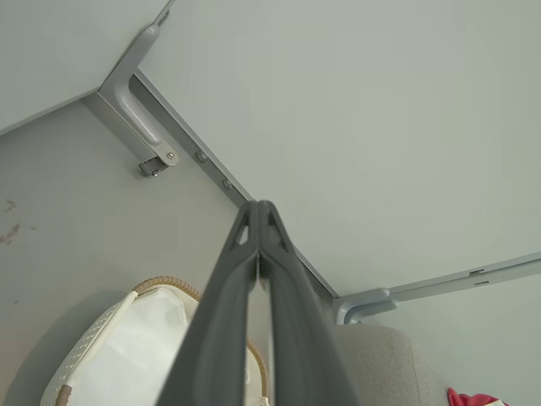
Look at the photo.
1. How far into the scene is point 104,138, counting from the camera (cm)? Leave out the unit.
55.0
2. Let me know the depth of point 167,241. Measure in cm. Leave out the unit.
58.5
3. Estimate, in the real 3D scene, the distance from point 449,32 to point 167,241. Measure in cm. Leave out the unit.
64.9
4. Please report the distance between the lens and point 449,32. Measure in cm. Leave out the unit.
45.2
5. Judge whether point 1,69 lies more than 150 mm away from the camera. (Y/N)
Y
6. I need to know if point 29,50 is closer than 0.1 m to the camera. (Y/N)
N
